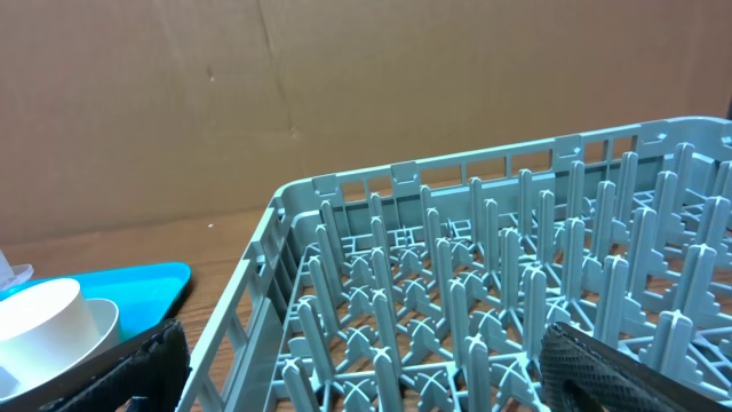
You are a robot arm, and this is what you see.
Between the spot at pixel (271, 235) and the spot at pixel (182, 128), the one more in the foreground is the spot at pixel (271, 235).
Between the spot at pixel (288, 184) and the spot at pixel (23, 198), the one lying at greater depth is the spot at pixel (23, 198).
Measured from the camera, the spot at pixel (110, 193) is 66.8 cm away.
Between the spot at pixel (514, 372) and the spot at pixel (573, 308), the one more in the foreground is the spot at pixel (514, 372).
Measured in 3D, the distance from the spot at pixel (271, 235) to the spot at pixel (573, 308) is 28.6 cm.
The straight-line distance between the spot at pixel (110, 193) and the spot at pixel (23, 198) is 17.1 cm.
